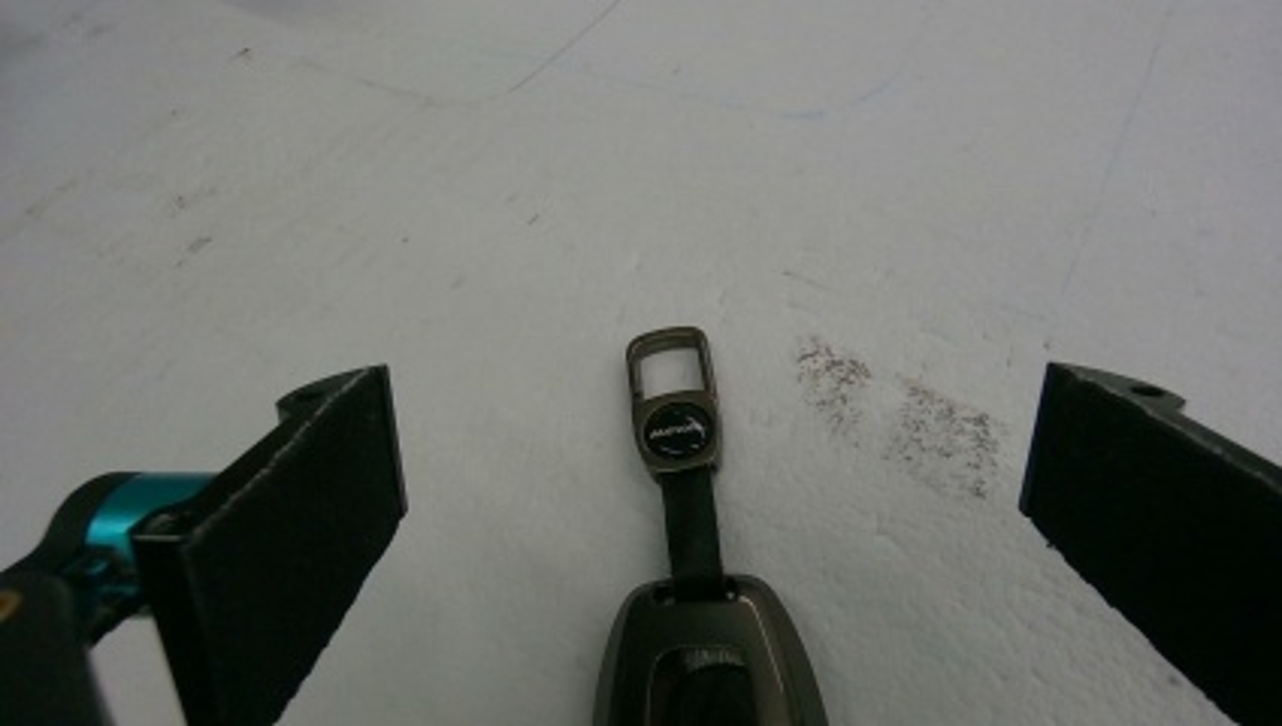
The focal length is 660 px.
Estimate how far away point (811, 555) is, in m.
0.138
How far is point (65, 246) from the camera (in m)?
0.246
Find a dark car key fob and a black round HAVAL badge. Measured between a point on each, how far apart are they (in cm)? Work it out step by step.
Dark car key fob: pixel (706, 667), depth ≈ 11.2 cm
Black round HAVAL badge: pixel (678, 428), depth ≈ 15.1 cm
Difference in the image plane ≈ 3.7 cm
Depth difference = 15.1 − 11.2 = 3.9 cm
Straight-line distance = √(difference in the image plane² + depth difference²) = √(3.7² + 3.9²) = 5.4 cm
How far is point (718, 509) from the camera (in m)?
0.147
